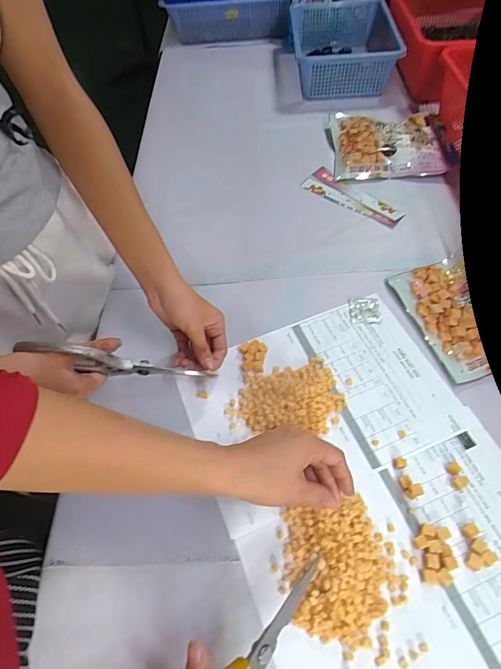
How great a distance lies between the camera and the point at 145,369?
0.44 metres

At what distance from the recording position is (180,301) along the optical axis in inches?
17.68

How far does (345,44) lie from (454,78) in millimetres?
408

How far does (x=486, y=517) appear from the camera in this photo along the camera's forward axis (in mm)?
400

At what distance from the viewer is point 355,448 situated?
446 mm

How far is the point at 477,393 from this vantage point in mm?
472

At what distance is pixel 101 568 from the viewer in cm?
39.2

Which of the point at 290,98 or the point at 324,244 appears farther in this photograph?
the point at 290,98

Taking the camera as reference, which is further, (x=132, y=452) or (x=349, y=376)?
(x=349, y=376)

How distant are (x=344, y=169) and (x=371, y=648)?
26.77 inches

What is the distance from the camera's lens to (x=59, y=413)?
0.28 m

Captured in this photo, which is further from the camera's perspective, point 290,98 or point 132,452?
point 290,98

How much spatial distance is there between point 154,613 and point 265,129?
31.99 inches

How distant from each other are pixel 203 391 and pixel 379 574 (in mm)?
258

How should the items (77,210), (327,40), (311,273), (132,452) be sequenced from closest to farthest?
(132,452) → (77,210) → (311,273) → (327,40)

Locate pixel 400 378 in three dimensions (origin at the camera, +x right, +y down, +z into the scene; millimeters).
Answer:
(182, 54, 490)

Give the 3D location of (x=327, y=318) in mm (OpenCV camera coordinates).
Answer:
(103, -21, 543)

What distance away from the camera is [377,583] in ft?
1.21

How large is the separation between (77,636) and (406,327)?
0.49 meters

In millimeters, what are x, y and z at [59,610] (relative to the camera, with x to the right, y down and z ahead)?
(-177, 255, 371)

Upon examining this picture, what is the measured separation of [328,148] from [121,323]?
508 millimetres

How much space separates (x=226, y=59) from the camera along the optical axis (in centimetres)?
103.8

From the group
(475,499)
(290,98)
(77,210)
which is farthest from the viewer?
(290,98)
